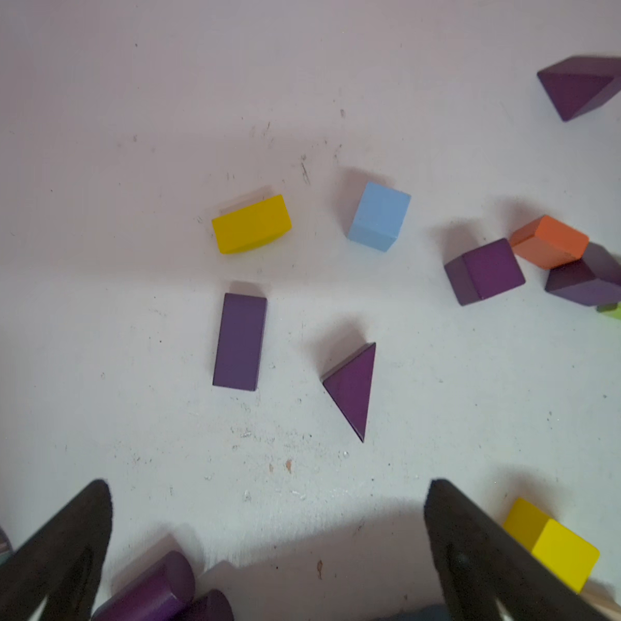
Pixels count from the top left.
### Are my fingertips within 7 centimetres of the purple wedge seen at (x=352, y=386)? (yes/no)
no

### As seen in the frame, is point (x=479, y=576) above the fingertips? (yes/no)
no

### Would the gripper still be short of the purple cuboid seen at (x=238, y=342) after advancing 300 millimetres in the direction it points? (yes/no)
no

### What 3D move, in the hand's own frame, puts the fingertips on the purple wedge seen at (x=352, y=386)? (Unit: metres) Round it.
right by 0.05 metres / down by 0.05 metres / forward by 0.11 metres

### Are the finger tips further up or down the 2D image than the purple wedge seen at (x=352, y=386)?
down

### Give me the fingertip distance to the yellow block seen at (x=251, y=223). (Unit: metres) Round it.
approx. 0.18 metres

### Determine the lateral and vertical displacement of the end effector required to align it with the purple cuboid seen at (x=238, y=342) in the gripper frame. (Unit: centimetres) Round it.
left by 2 centimetres / down by 4 centimetres

